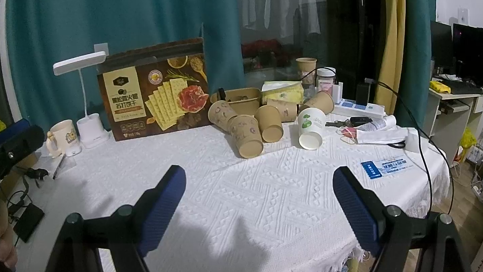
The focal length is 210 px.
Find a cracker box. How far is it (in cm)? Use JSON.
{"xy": [154, 90], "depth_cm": 53.5}
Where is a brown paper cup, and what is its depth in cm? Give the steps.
Location: (220, 113)
Edges: (216, 124), (228, 103)
Size in pixels = √((228 - 216)² + (124 - 103)²) = 24 px
Physical size ≈ 6.9 cm
Depth = focal length × physical size / size in pixels = 210 × 6.9 / 24 = 60.4 cm
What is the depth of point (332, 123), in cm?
56.0
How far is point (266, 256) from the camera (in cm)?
23.4
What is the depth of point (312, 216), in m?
0.294
